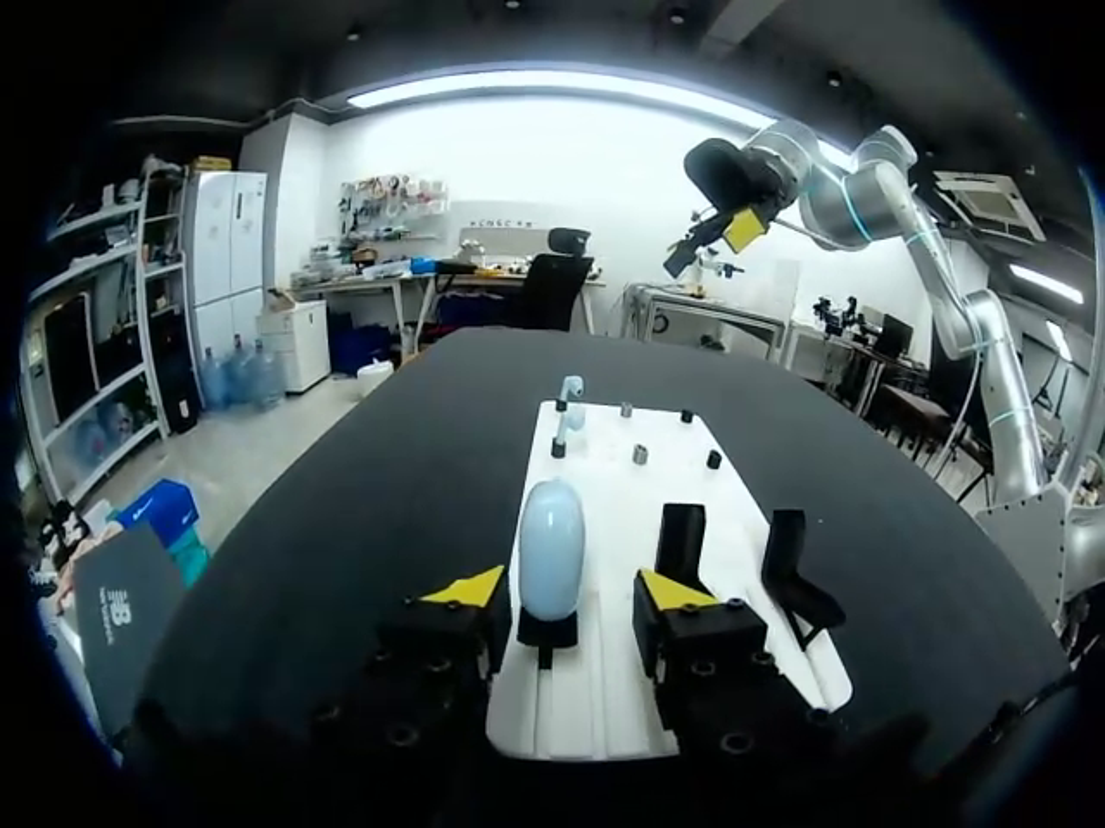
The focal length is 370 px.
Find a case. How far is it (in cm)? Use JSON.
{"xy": [549, 545], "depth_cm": 11.4}
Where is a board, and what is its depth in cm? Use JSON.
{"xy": [605, 468], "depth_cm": 25.5}
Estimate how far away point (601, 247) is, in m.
2.68
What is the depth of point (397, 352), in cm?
254.9
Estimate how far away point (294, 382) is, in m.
1.96
